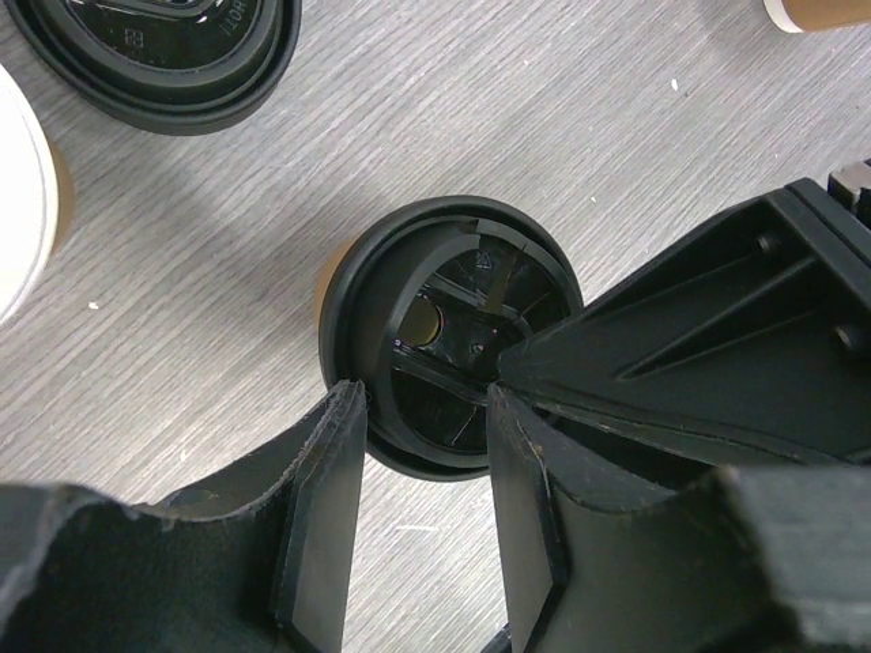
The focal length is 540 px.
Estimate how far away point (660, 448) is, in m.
0.117
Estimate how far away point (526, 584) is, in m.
0.090
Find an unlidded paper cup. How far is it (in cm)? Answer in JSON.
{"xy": [37, 196], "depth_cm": 10.9}
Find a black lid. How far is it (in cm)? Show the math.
Location: (455, 278)
Opposite edges: (369, 444), (506, 206)
Size in pixels = sqrt((506 - 369)**2 + (444 - 206)**2) = 275 px
True size ~ 7.9 cm
Depth = focal length * true size / size in pixels = 540 * 7.9 / 275 = 15.5 cm
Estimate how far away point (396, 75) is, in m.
0.233
